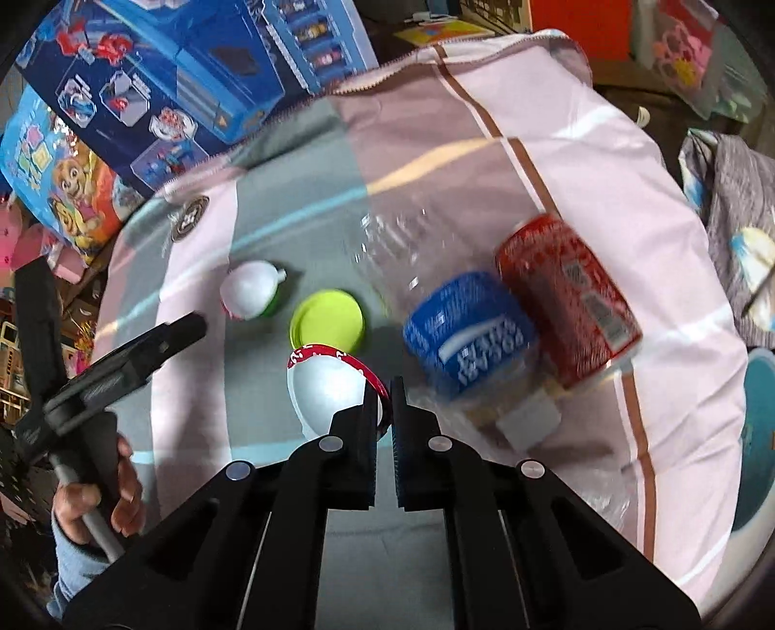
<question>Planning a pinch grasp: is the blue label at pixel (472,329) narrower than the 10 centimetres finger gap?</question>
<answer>Yes.</answer>
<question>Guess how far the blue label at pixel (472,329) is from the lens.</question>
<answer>12.7 centimetres.</answer>
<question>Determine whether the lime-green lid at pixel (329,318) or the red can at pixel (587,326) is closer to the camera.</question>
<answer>The red can.</answer>
